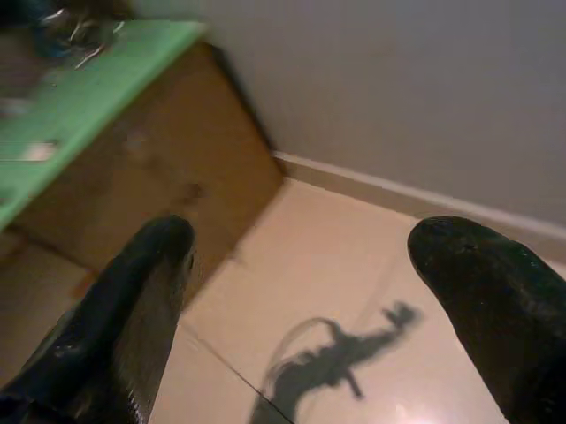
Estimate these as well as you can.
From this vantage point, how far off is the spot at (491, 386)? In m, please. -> ~0.08 meters.
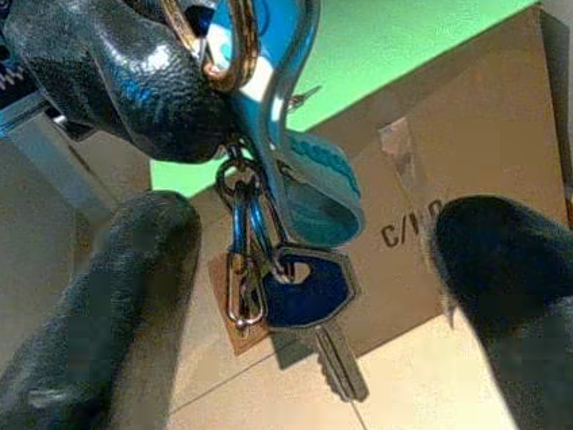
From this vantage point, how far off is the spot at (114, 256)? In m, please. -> ~0.08 meters.
